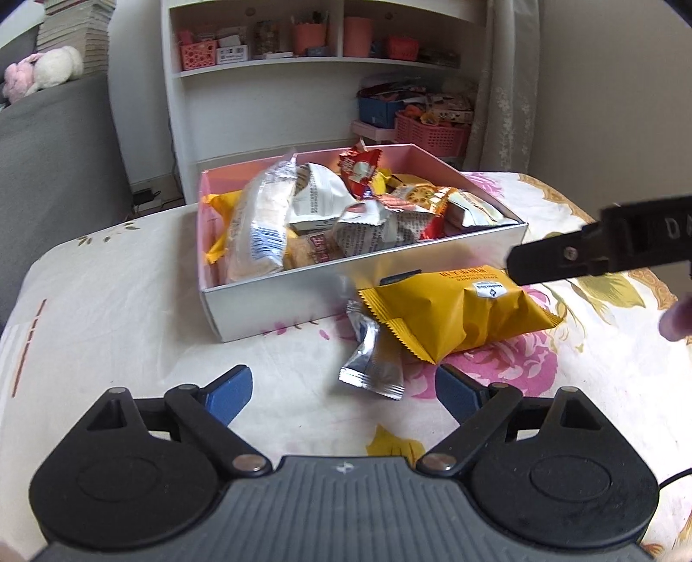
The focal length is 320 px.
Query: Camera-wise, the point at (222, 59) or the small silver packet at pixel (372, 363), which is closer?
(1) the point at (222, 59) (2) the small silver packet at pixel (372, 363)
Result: (2)
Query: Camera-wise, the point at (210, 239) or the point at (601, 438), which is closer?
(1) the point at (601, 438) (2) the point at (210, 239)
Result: (1)
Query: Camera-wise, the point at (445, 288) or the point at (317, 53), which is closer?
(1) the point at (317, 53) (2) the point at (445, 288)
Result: (2)
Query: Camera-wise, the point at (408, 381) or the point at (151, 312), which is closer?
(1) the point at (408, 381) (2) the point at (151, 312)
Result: (1)
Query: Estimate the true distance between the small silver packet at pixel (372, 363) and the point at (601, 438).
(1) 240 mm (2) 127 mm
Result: (2)
